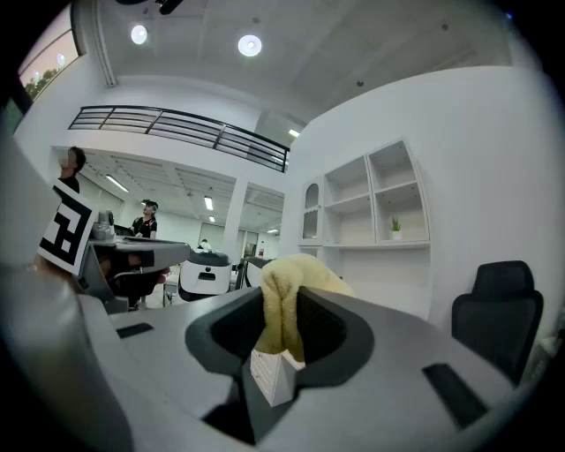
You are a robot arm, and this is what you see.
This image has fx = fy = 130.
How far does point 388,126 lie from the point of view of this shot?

Around 83.5 centimeters

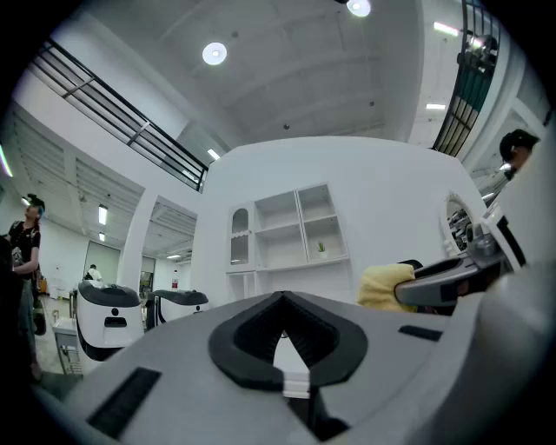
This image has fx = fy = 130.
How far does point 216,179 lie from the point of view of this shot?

Around 222.5 centimeters

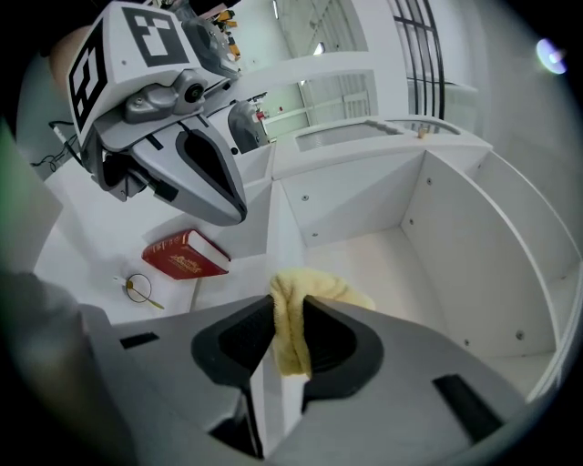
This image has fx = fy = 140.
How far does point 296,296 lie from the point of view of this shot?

Around 10.0 centimeters

